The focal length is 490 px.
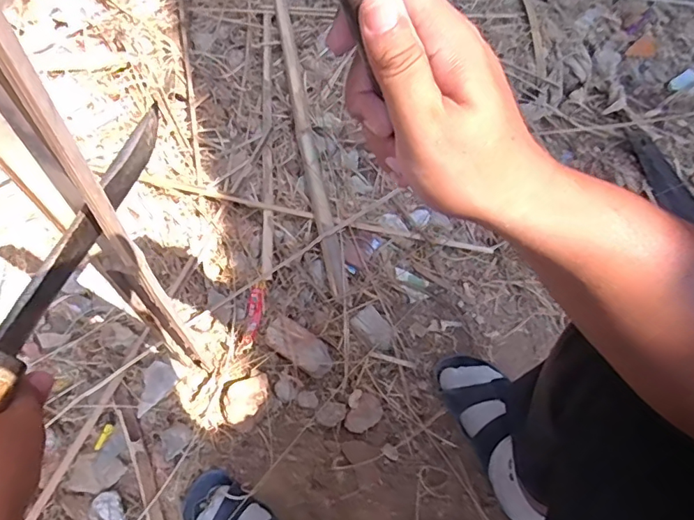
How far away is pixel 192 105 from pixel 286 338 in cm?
52.6

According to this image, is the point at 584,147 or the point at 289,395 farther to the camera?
the point at 584,147

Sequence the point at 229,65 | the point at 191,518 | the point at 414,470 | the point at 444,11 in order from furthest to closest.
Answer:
the point at 229,65 > the point at 414,470 > the point at 191,518 > the point at 444,11

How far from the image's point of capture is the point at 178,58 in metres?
0.985

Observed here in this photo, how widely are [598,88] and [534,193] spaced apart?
3.559 feet

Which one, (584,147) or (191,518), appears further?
(584,147)

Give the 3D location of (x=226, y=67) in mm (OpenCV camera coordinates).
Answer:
(-255, -404, 1012)

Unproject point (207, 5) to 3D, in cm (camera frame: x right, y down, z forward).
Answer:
(-32.3, -58.7, 110.8)

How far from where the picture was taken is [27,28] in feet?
3.459

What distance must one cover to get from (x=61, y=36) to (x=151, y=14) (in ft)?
0.664

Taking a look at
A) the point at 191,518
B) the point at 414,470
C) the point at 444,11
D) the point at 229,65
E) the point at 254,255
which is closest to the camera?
the point at 444,11

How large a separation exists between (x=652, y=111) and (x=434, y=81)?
1.130 meters

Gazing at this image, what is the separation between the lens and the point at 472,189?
225 mm

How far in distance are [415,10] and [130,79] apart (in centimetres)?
92.9

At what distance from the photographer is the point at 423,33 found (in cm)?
21.5

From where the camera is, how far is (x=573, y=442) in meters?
0.411

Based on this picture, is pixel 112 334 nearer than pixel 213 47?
Yes

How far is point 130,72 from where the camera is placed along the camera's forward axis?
0.979m

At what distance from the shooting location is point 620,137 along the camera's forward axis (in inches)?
42.31

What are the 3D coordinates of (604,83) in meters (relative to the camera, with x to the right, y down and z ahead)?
(0.588, -0.405, 1.145)

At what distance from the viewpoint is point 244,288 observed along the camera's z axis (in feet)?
2.646

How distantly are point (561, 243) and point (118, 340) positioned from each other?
718 millimetres

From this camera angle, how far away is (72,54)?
3.318 ft
